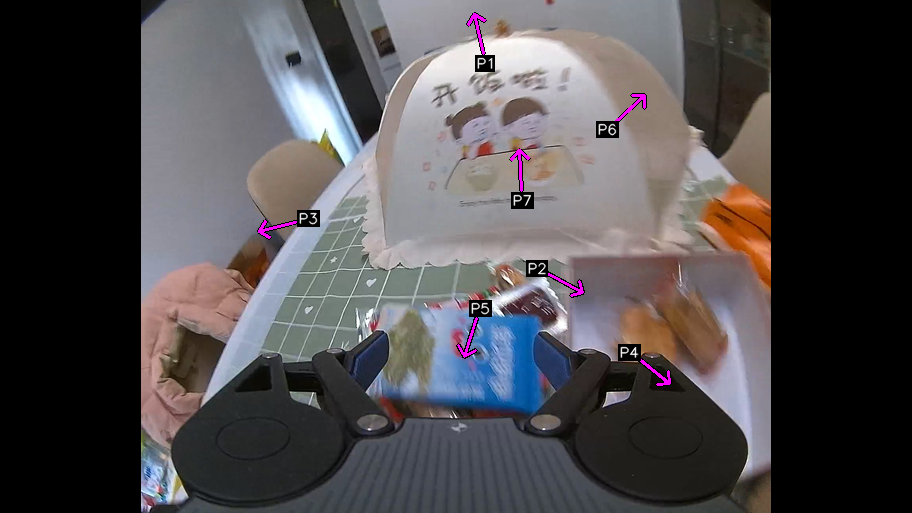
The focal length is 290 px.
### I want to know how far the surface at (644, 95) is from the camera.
~35.0 centimeters

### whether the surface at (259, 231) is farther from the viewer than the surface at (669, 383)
yes

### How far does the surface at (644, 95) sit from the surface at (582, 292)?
~37.1 centimeters

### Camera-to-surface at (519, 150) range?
~30.4 centimeters

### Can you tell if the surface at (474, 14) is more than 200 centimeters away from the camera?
no

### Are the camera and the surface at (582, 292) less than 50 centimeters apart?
yes

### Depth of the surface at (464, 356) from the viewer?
~21.7 centimeters

